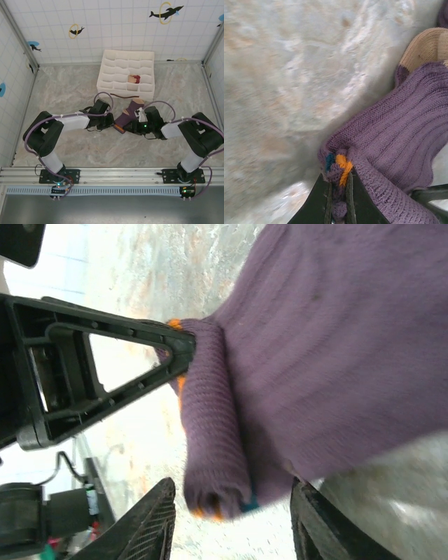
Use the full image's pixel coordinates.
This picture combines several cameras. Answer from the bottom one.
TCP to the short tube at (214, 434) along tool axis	1.8 cm
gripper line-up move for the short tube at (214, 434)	Left by 0.7 cm, up by 1.2 cm
